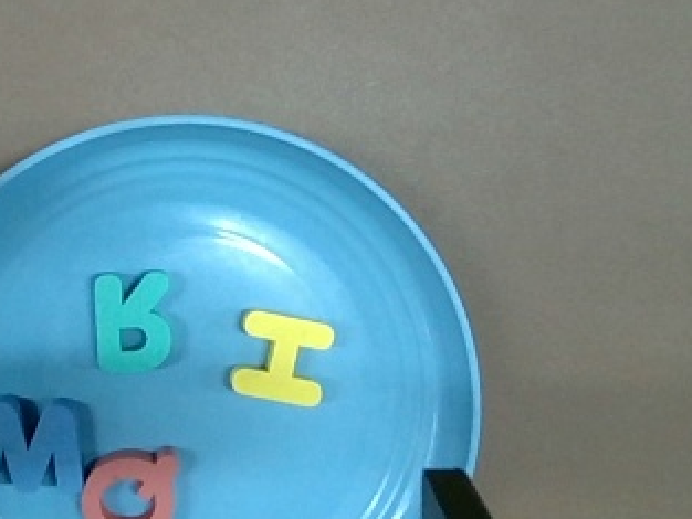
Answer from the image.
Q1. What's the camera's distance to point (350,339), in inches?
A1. 12 in

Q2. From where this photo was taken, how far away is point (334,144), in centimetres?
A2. 31 cm

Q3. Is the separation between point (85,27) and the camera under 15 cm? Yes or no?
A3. no

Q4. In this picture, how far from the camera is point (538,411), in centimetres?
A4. 33 cm

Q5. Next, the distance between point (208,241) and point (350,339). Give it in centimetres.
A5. 6 cm

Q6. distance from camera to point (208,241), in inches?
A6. 12 in

